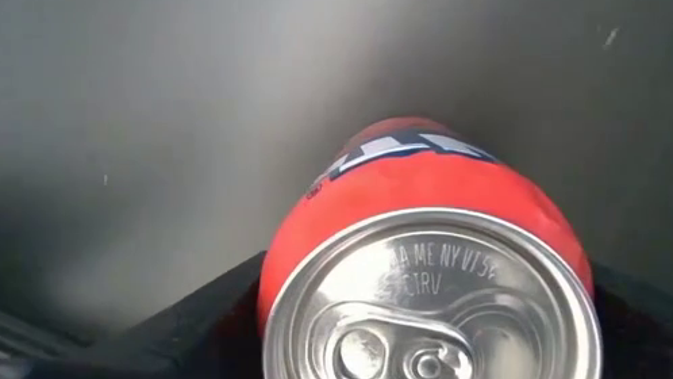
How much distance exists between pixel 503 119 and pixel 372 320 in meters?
0.145

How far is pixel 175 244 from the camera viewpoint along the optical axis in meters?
0.211

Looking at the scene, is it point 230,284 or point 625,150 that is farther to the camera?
point 625,150

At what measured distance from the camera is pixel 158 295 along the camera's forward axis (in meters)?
0.218

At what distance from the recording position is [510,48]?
177mm

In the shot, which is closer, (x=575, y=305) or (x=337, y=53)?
(x=575, y=305)

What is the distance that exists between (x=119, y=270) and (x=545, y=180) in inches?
7.99

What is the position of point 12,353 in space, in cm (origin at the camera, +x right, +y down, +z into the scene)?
(-14.7, 7.5, 20.9)

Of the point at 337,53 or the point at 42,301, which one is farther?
the point at 42,301

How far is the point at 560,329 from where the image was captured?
6.3cm

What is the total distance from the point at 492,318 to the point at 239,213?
15.7 cm

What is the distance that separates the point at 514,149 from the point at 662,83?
0.068 meters

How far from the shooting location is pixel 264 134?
0.195m

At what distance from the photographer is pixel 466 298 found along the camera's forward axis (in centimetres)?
6.4

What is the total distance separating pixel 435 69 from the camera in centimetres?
18.2

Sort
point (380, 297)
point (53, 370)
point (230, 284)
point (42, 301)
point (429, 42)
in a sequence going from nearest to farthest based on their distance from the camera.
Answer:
point (53, 370) < point (380, 297) < point (230, 284) < point (429, 42) < point (42, 301)

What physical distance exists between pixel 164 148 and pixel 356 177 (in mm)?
152

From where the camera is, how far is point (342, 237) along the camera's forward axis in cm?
6.4

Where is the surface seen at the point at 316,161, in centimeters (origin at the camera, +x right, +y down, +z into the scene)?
(-0.8, -1.2, 19.6)

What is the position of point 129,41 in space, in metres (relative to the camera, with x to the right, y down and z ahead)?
(-0.087, -0.062, 0.192)

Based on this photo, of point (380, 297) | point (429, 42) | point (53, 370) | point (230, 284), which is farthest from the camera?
point (429, 42)

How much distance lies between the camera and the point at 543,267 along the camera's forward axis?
6.2cm

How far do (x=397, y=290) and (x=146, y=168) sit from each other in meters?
0.170
